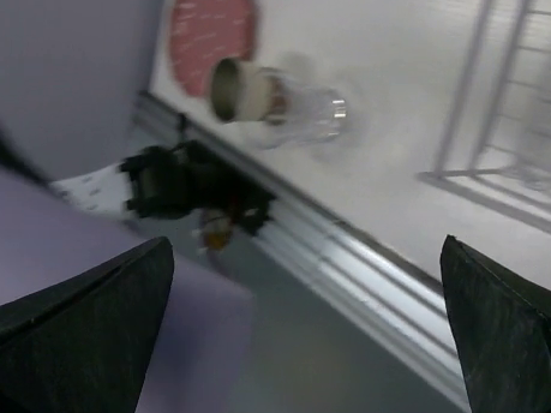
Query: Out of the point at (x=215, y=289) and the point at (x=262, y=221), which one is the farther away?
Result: point at (x=262, y=221)
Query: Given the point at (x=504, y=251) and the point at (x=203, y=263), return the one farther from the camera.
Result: point at (x=203, y=263)
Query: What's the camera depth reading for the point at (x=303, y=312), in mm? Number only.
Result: 597
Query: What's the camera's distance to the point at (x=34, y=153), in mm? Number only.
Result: 815
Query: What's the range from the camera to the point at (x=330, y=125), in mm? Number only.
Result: 543
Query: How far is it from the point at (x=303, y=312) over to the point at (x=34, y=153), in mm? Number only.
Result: 534
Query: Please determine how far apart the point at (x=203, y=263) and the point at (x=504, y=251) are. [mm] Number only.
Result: 476
